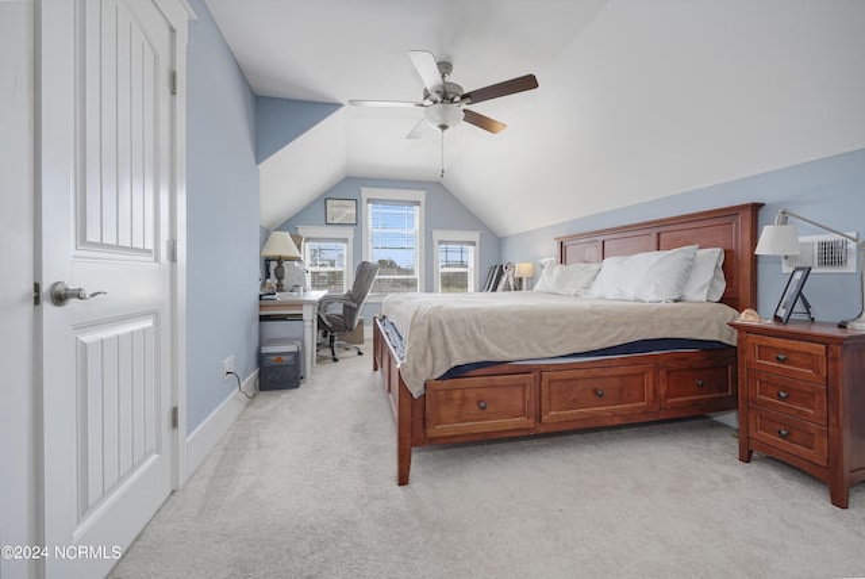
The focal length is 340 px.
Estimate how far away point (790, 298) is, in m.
1.88
